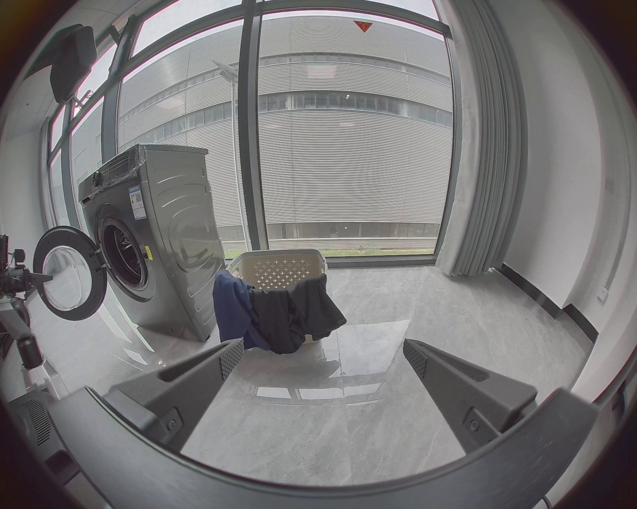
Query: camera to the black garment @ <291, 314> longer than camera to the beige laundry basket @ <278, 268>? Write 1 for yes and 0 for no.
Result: 0
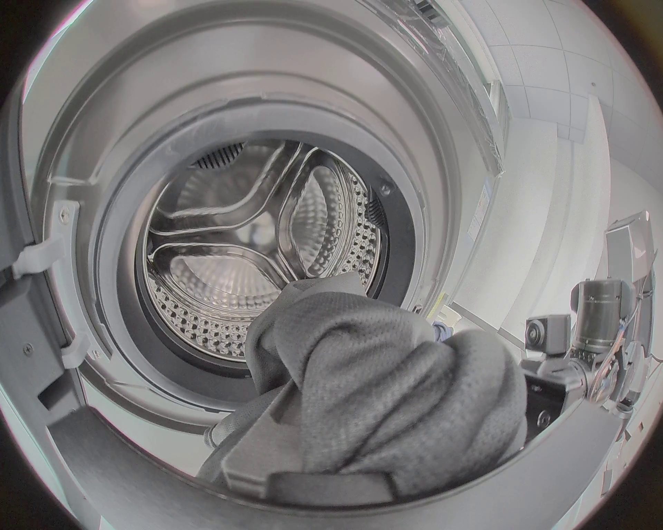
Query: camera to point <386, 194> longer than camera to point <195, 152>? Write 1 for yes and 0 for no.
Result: 1
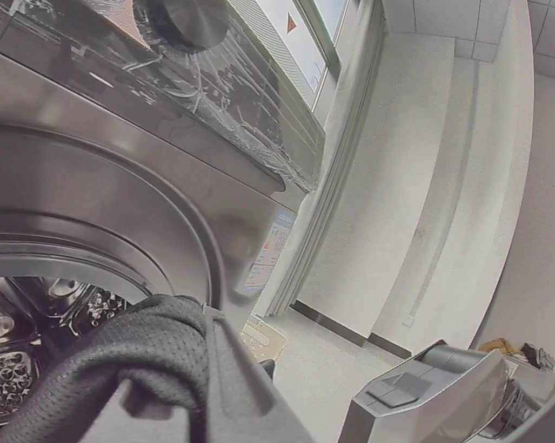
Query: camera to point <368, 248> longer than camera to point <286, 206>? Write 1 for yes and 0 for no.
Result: 1
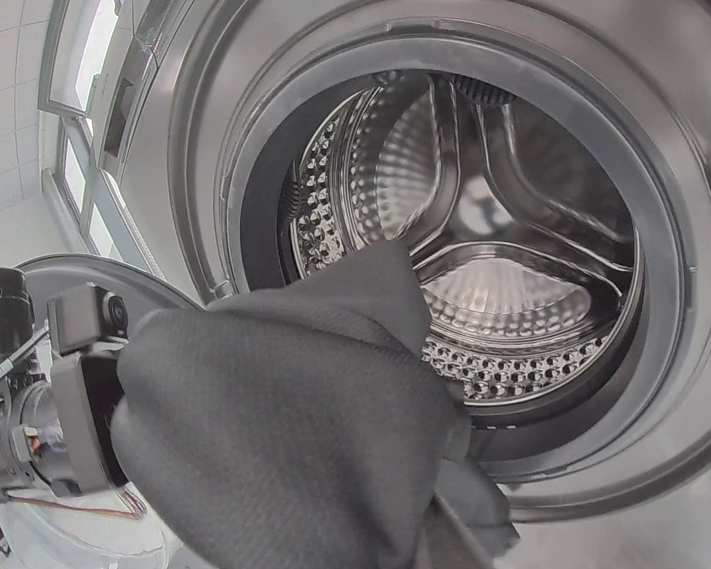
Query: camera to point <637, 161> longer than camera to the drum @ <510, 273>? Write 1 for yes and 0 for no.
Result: 0
